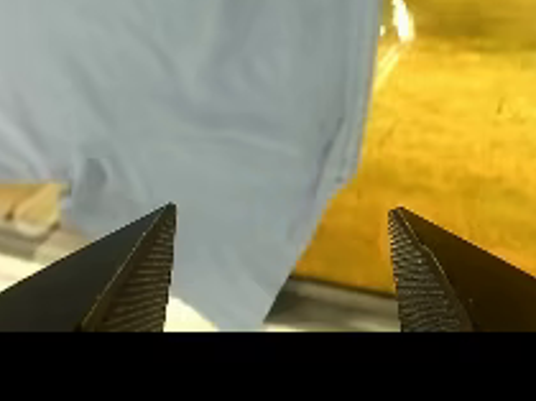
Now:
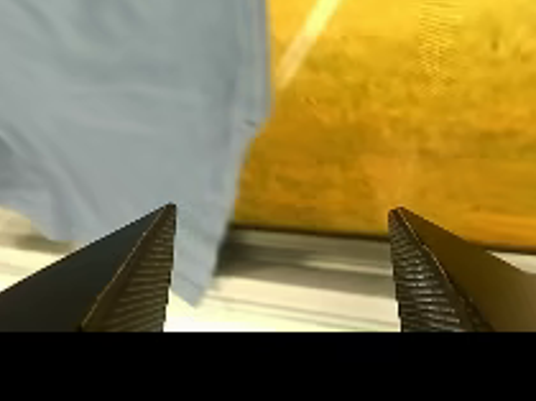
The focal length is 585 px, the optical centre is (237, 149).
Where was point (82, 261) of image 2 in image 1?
on the gripper
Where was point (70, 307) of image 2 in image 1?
on the gripper
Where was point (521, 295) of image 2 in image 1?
on the gripper
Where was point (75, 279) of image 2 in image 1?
on the gripper
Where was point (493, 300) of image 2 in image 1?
on the gripper
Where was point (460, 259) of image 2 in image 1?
on the gripper
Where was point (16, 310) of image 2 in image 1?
on the gripper
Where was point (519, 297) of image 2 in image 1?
on the gripper
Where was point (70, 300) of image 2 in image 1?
on the gripper
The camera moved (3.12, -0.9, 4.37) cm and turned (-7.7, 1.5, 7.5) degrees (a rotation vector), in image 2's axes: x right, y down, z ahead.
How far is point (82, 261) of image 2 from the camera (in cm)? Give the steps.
Match in image 1: it moves with the camera, so can't triangulate
Depth ~ 13.4 cm
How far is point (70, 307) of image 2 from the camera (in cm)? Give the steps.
Match in image 1: it moves with the camera, so can't triangulate
Depth ~ 12.0 cm
